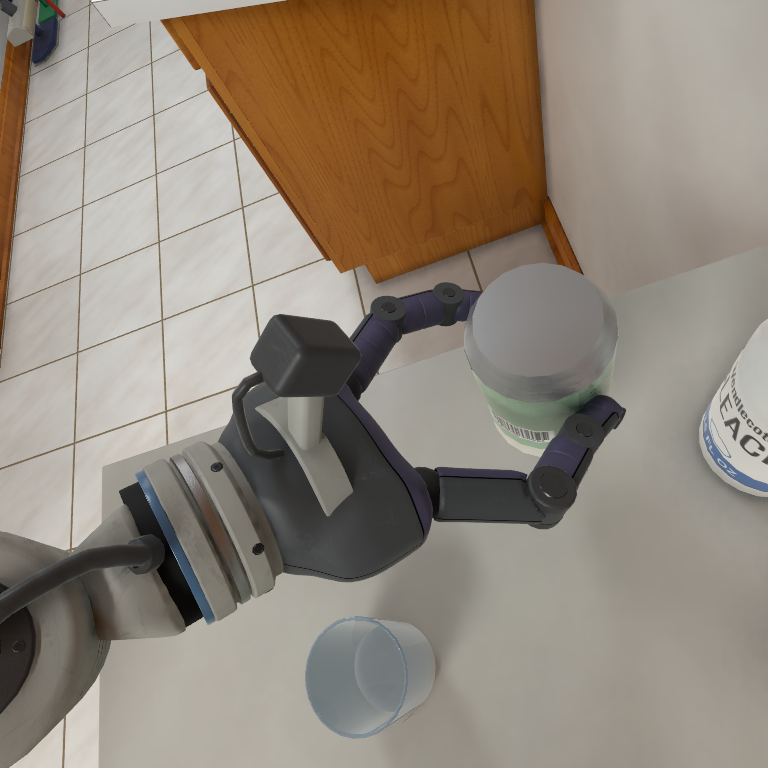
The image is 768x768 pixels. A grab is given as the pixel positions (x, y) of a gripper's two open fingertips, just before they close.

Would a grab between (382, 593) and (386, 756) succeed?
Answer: Yes

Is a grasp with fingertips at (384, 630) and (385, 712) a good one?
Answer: No

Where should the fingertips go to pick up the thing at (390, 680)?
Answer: [[381, 601], [407, 737]]

